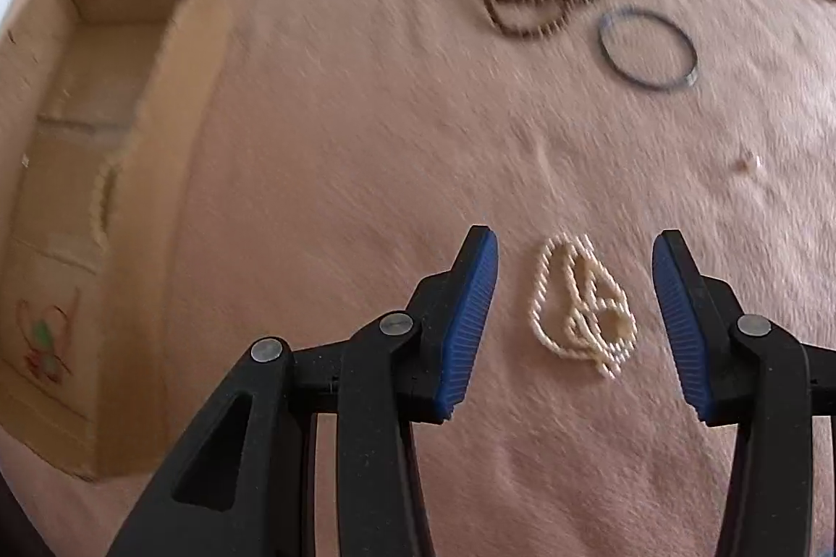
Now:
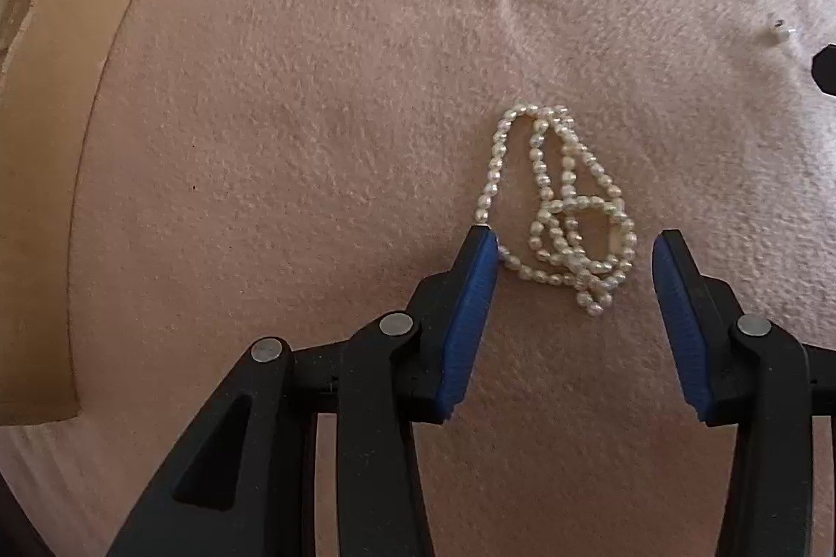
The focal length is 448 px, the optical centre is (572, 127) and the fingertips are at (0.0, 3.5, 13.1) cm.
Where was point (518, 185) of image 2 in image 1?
[556, 292]
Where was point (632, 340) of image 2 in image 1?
[633, 396]
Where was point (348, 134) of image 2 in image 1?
[430, 254]
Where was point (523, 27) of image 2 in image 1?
[556, 173]
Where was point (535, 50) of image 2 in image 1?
[565, 192]
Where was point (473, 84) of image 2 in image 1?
[521, 219]
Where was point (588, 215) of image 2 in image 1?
[605, 313]
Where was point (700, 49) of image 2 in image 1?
[685, 182]
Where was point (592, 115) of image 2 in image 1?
[606, 240]
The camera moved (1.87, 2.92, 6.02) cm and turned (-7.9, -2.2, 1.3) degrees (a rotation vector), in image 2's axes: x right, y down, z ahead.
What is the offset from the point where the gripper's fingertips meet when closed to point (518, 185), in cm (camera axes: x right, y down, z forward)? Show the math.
In image 1: (556, 292)
Lens distortion: small
Corrected for the turn = (556, 292) rotated by (7.9, 2.2, -1.3) degrees = (576, 225)
Shift in x = 576 − 518 = 58 px
Pixels from centre = 576 − 572 = 4 px
Depth = (focal length × move right − pixels from centre × move ahead) / shift = (448 × 1.87 − 4 × 6.02) / 58 = (837.76 − 24.08) / 58 = 813.68 / 58 = 14.0 cm
Right of the camera = (x − centre x) × depth / focal length = (518 − 572) × 14.0 / 448 = -1.7 cm
Down from the camera = (y − centre y) × depth / focal length = (185 − 127) × 14.0 / 448 = 1.8 cm
Offset = (right, down, depth) − fingertips = (-1.7, 1.8, 14.0) − (0.0, 3.5, 13.1) = (-1.7, -1.7, 0.9) cm
Between the fingers? maybe
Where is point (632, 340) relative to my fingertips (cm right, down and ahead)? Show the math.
In image 1: (633, 396)
Lens distortion: too large to triangulate
Depth ≈ 12.6 cm
Right of the camera ≈ 1.9 cm
Down from the camera ≈ 6.6 cm
Offset = (right, down, depth) − fingertips = (1.9, 6.6, 12.6) − (0.0, 3.5, 13.1) = (1.9, 3.1, -0.5) cm
Between the fingers? no
